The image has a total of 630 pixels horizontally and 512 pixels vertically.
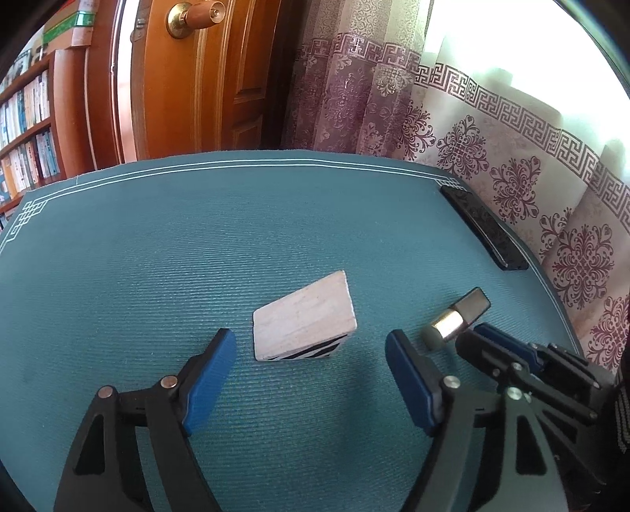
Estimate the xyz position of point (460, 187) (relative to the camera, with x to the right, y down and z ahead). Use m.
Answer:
(0.265, -0.149, 0.351)

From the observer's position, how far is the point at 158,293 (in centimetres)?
13.6

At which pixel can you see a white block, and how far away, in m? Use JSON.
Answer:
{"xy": [303, 315], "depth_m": 0.122}

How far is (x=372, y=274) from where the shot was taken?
0.592ft

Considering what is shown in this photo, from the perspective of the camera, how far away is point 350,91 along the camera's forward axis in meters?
0.357

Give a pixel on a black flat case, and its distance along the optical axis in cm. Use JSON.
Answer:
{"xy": [484, 227], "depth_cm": 26.1}

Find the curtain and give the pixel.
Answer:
(512,158)

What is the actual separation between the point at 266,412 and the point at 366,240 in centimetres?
15.8

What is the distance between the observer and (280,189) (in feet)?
0.782

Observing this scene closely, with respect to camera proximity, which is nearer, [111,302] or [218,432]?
[218,432]

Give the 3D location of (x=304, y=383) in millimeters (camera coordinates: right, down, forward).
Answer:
(-3, 59, 119)

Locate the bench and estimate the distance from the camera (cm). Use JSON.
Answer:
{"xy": [158, 256], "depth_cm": 15.5}

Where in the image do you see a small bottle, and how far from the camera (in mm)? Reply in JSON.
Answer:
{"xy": [457, 317], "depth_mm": 138}

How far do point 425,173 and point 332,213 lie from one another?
243 mm

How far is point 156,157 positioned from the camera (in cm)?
31.2

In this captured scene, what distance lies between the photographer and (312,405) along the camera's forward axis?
0.112 m

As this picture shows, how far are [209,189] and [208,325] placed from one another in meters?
0.152

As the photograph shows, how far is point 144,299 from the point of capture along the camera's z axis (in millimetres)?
131

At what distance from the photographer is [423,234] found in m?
0.234

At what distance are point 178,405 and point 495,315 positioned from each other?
24.6 cm

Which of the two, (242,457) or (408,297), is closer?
(242,457)

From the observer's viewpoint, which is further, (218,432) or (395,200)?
(395,200)
